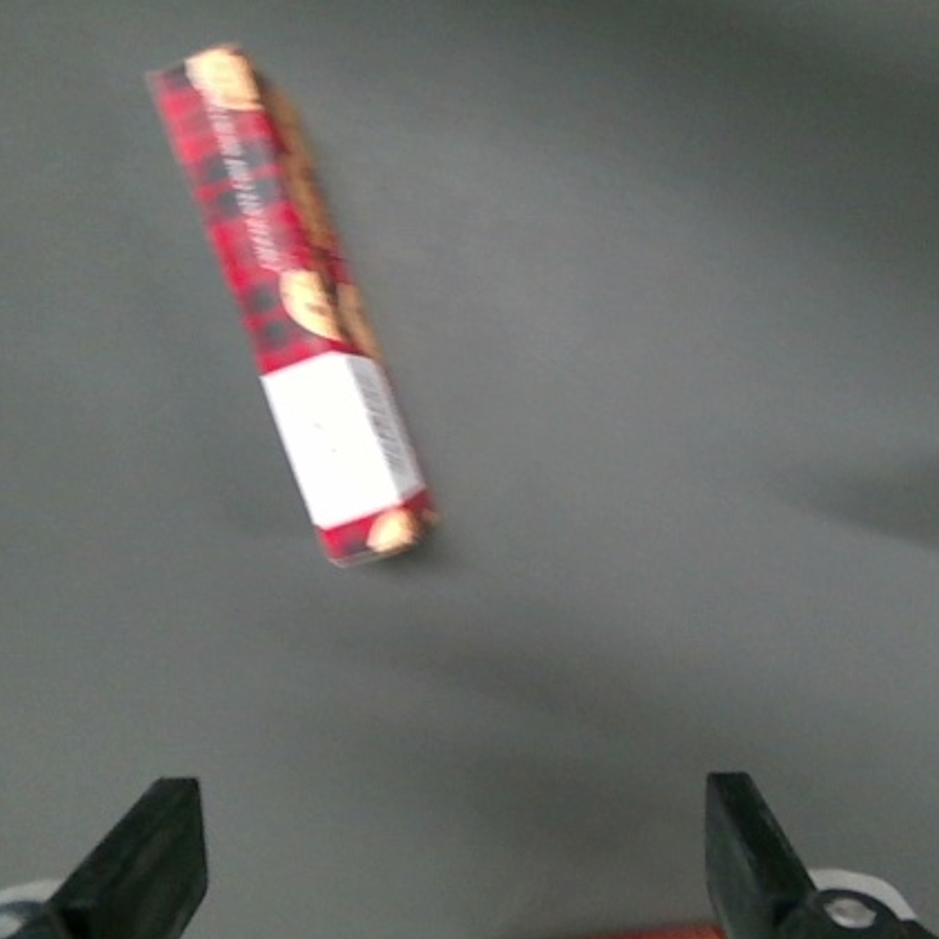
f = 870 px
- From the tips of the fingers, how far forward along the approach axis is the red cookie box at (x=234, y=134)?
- roughly 26.6 cm
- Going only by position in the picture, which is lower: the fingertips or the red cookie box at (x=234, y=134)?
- the fingertips
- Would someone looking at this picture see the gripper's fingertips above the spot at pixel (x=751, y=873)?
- yes
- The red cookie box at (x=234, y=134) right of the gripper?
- no
